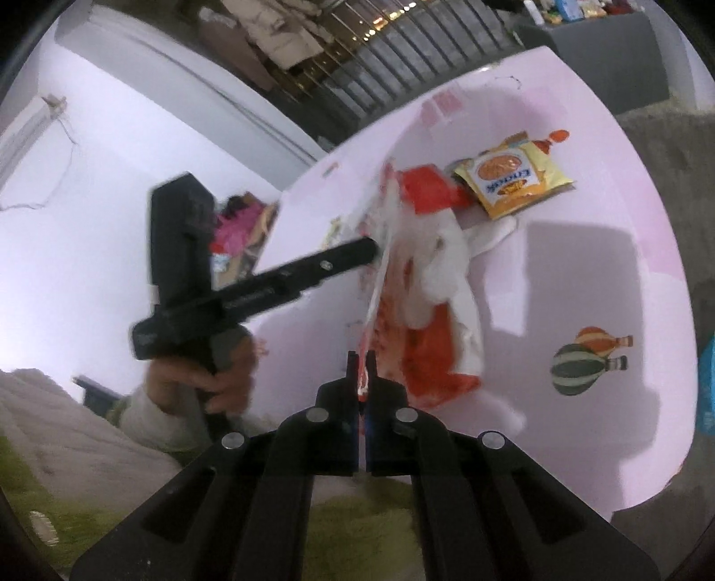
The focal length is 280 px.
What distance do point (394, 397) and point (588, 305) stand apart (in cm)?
16.7

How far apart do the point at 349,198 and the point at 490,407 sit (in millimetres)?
424

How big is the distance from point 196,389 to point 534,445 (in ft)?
0.747

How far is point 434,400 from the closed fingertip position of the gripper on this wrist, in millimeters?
91

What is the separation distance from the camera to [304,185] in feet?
2.449

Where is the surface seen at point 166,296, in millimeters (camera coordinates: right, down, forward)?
(-120, 1, 134)

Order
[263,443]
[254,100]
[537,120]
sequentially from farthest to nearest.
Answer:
[254,100] > [537,120] > [263,443]

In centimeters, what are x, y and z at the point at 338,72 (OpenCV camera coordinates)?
(-23.1, -192.7, 179.2)

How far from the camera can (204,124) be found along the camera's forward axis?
1023 mm

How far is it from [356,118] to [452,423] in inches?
106.55

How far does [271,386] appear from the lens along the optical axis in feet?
1.282

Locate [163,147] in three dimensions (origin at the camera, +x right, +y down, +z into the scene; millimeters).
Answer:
(-1066, -782, 1002)

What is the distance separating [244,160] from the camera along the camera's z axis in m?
1.203

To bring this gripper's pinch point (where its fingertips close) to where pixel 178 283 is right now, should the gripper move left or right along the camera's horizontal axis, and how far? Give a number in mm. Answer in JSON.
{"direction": "left", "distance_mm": 112}

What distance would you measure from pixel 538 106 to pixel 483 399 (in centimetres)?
37.1

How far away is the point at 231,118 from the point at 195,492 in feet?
5.299

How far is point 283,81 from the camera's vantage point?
155.7cm

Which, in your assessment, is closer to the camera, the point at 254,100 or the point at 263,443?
the point at 263,443

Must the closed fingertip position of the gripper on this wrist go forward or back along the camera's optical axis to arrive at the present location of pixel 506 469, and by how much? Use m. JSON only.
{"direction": "back", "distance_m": 0.076}

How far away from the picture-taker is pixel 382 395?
9.2 centimetres

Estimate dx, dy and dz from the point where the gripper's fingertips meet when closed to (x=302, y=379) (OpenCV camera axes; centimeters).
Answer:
(-8.4, 7.5, 21.4)

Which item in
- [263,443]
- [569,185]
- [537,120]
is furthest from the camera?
[537,120]

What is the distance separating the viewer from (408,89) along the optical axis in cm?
185.9

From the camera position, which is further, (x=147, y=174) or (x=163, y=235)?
(x=147, y=174)

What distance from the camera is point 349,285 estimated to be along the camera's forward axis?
1.193 ft

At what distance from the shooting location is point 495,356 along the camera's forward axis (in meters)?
0.192

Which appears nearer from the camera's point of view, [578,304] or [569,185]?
[578,304]
